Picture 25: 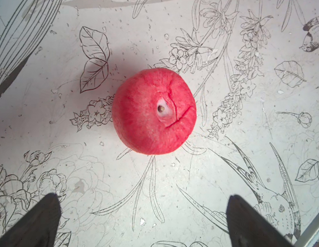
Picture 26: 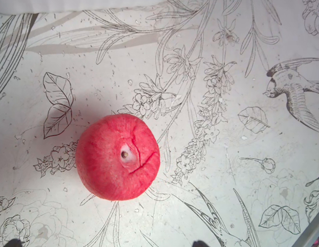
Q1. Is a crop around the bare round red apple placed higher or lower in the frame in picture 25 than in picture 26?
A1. Higher

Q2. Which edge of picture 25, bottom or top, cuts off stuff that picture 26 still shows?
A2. Top

